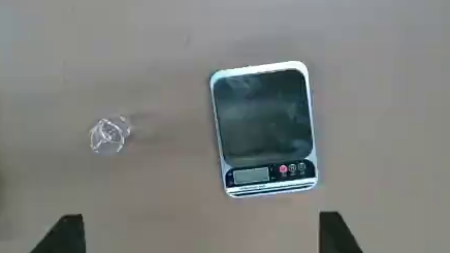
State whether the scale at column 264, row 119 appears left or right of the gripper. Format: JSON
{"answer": "right"}
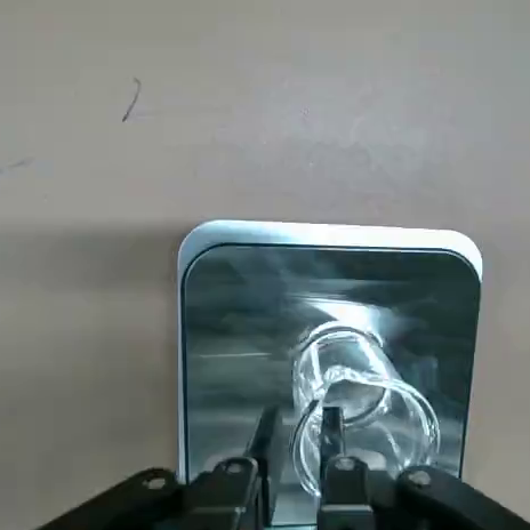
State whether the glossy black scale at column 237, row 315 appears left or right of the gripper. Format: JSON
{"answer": "left"}
